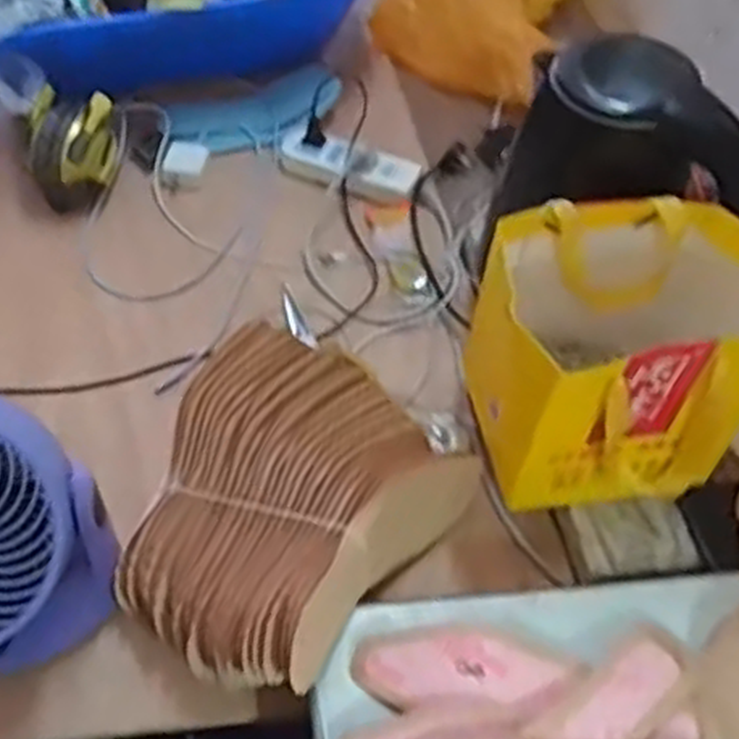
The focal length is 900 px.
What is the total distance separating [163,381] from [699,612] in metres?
0.502

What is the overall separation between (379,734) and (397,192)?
0.593 meters

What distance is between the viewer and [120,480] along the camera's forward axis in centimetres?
83.6

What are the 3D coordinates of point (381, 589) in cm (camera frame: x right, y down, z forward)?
(0.6, 18.5, 78.5)

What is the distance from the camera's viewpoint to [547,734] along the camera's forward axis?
2.127 feet

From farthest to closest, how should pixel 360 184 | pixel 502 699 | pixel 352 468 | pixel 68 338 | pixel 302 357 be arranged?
pixel 360 184, pixel 68 338, pixel 302 357, pixel 352 468, pixel 502 699

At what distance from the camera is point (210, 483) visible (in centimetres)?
74.9

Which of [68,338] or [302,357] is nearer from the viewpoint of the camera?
[302,357]

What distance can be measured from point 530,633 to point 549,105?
0.420 m

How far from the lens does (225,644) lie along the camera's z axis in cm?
65.9

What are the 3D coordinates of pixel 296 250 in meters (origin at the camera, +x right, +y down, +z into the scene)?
(-0.083, -0.132, 0.989)

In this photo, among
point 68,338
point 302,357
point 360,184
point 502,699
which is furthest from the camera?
point 360,184

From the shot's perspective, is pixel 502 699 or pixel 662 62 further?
pixel 662 62

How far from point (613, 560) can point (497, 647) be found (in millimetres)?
143

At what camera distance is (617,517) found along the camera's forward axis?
2.643ft

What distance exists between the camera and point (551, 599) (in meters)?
0.755

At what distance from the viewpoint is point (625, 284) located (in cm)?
82.2

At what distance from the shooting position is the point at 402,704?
0.668 m

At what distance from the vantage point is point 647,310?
0.830 m

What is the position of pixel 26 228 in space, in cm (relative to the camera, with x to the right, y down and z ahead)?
(-40.2, -16.6, 99.9)

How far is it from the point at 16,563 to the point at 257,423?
0.236 metres

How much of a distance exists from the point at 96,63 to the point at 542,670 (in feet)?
2.659

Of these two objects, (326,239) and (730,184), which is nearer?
(730,184)
